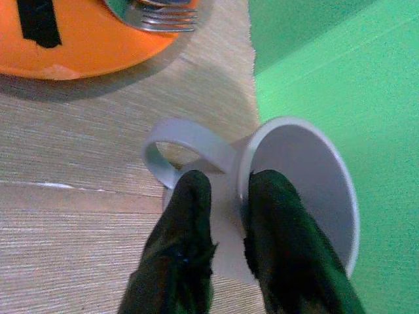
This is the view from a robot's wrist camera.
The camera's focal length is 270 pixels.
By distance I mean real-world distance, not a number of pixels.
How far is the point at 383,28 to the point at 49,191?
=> 0.225 m
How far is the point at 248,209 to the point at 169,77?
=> 0.148 m
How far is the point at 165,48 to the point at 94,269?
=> 0.161 m
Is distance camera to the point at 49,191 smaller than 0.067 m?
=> no
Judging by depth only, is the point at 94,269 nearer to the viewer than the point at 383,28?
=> yes
